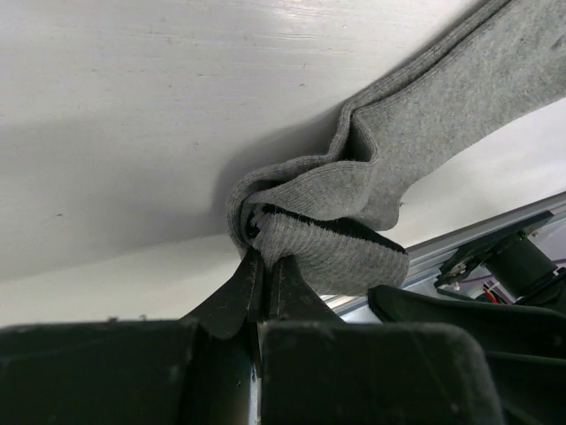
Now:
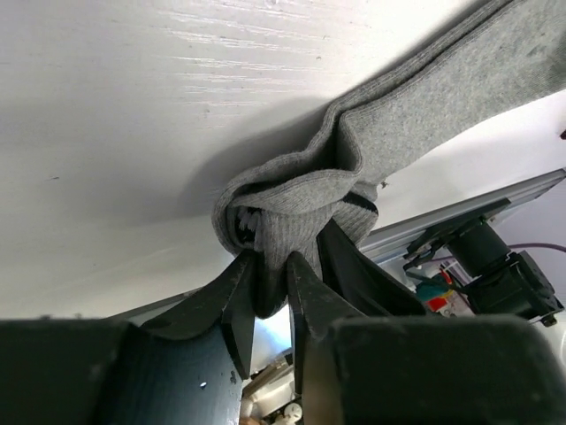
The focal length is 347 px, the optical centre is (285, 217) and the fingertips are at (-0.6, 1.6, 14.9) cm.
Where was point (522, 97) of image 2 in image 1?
[550, 95]
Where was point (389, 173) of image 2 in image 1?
[411, 182]
